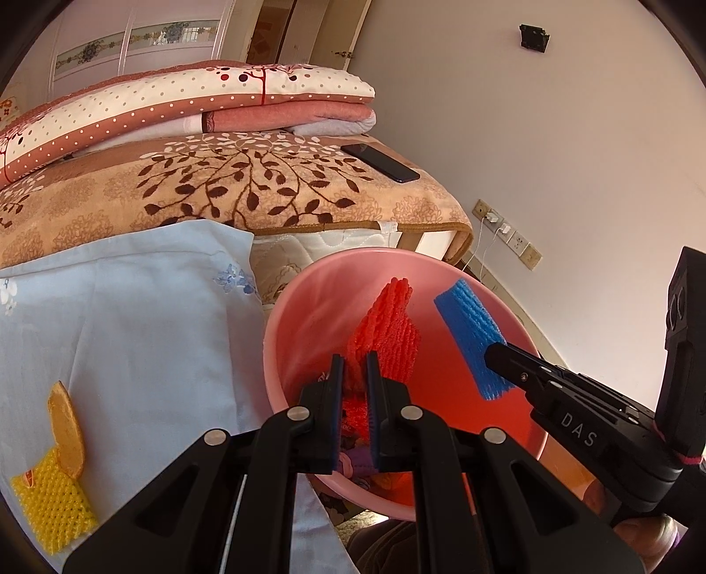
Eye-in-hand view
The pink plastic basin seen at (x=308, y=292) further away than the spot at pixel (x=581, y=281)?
no
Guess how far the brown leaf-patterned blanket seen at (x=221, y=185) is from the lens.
29.5 cm
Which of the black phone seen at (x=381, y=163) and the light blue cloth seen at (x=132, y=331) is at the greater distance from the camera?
the black phone
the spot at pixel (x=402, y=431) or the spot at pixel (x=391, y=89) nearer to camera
the spot at pixel (x=402, y=431)
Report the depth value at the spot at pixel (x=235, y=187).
30.2 cm
